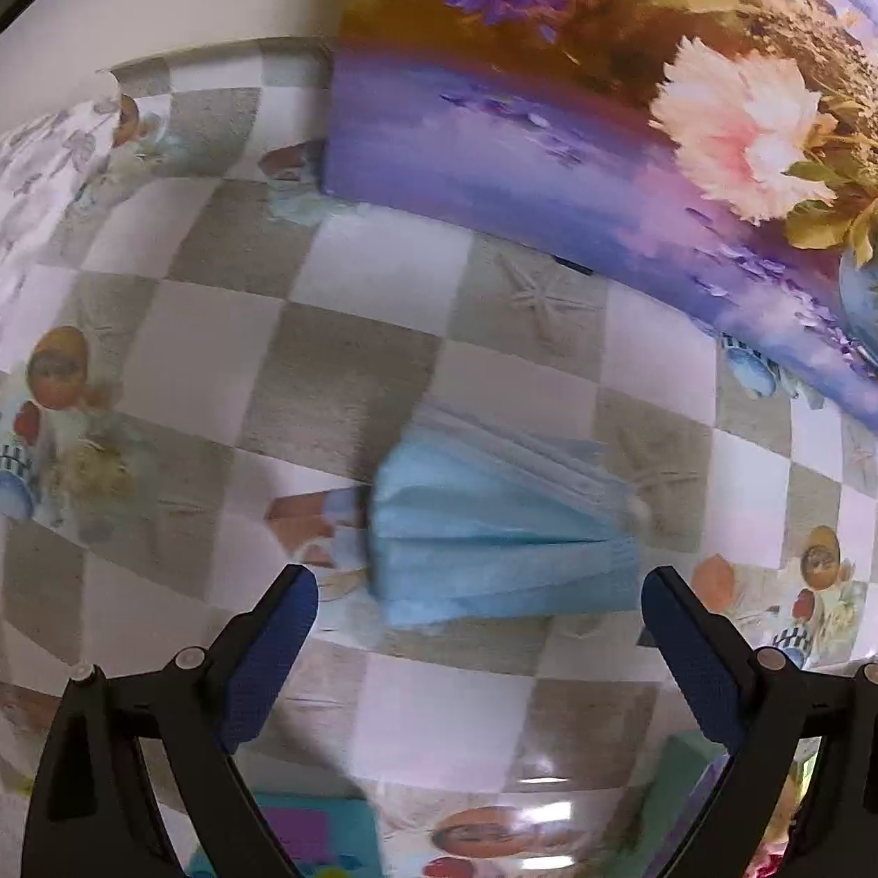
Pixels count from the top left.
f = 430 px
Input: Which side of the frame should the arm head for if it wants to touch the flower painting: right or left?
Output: right
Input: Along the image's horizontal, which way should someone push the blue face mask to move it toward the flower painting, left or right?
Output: right
